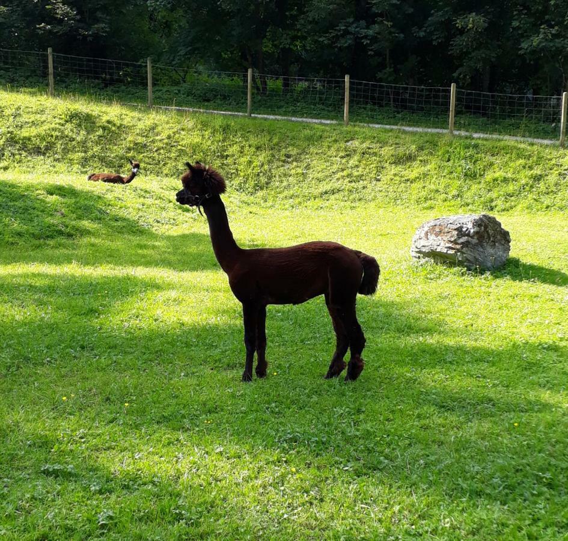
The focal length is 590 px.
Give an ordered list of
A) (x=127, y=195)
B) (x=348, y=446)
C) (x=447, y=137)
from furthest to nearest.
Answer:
1. (x=447, y=137)
2. (x=127, y=195)
3. (x=348, y=446)

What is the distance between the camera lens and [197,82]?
34094 mm

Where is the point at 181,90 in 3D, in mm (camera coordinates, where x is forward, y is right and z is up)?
(29656, -5142, 9059)

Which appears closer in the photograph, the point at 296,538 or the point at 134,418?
the point at 296,538

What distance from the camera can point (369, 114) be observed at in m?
25.8

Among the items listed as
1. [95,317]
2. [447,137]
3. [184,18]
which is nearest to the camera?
[95,317]

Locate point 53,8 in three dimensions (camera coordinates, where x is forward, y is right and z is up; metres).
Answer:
(29.41, -11.49, 13.06)

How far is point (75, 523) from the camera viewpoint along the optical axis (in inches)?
153

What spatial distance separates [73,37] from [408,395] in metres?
30.4

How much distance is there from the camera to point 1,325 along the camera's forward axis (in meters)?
7.71

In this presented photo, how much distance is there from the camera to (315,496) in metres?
4.20

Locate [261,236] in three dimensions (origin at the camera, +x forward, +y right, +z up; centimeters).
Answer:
(1400, -53, 81)

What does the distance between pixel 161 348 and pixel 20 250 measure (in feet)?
21.9

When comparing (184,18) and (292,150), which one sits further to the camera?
(184,18)

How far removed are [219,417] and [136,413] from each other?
783mm

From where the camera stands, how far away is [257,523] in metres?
3.91

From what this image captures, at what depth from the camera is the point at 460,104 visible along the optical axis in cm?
2659

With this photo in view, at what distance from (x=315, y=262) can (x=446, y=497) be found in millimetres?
2662

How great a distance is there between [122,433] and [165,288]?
4671 millimetres

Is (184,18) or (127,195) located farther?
(184,18)

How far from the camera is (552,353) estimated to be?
685cm

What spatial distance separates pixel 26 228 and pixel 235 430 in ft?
32.7

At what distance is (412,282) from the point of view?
1012 centimetres
